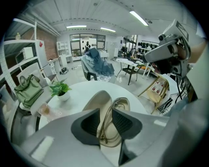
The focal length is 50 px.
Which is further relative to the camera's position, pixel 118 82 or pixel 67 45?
pixel 67 45

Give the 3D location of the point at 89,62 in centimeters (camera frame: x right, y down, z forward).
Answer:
(-24.9, -33.9, 70.8)

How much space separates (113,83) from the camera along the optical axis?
72.9 cm

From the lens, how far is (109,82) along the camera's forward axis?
0.711 metres

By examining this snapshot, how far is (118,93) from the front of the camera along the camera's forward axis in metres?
0.257

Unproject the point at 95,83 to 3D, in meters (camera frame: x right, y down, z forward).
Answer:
(-0.067, 0.000, 0.310)

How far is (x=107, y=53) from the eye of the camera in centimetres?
232.2

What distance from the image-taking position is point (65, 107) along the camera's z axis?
0.553 ft

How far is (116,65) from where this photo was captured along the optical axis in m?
2.989

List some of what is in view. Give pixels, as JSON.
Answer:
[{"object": "glasses", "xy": [119, 103]}, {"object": "case lid", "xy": [97, 101]}]

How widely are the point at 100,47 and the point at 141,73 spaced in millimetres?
3744

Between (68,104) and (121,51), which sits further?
(121,51)

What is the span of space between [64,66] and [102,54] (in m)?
2.803

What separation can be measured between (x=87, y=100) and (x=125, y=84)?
1452 millimetres

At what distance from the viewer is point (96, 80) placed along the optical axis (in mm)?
544

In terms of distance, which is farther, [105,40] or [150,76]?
[105,40]

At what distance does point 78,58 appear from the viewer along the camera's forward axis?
3.677 metres

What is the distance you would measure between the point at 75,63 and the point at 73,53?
142.8 cm
